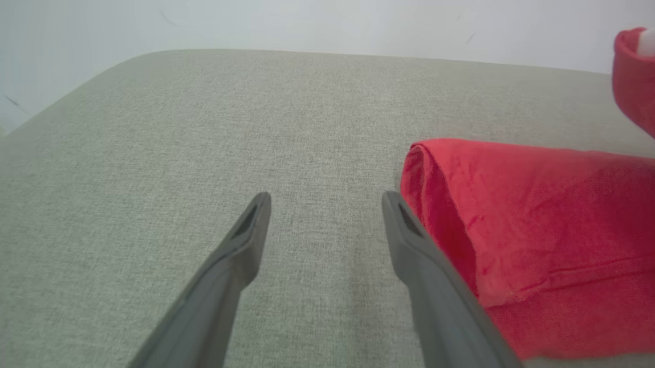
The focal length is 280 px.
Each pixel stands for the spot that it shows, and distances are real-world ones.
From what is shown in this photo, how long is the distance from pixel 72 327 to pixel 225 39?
0.57 meters

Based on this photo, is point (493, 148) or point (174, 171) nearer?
point (493, 148)

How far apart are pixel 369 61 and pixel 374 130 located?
17.3 centimetres

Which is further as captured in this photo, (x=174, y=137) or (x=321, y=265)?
(x=174, y=137)

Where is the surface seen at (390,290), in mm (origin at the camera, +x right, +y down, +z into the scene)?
(33, 56, 144)

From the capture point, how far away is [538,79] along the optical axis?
33.9 centimetres

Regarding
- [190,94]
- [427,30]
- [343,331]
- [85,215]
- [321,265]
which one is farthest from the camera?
[427,30]

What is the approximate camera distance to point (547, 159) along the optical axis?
0.497ft

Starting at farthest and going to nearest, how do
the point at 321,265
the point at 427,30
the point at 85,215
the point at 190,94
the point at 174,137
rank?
the point at 427,30
the point at 190,94
the point at 174,137
the point at 85,215
the point at 321,265

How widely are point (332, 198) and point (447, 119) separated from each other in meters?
0.14

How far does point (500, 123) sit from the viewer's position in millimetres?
252

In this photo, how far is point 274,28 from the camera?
1.785 feet

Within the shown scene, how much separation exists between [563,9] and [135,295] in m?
0.75

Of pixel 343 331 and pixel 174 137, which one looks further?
pixel 174 137

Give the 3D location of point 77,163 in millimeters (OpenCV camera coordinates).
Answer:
(-196, -16, 208)

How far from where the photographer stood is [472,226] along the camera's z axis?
0.12 metres

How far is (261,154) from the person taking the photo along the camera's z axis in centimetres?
21.1

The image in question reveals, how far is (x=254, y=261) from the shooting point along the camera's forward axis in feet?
0.28

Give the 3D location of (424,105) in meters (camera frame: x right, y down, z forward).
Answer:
(0.095, -0.077, 0.272)

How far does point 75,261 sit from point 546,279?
243mm

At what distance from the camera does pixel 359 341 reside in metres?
0.13

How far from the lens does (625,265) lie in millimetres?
118

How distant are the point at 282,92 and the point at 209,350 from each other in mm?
259
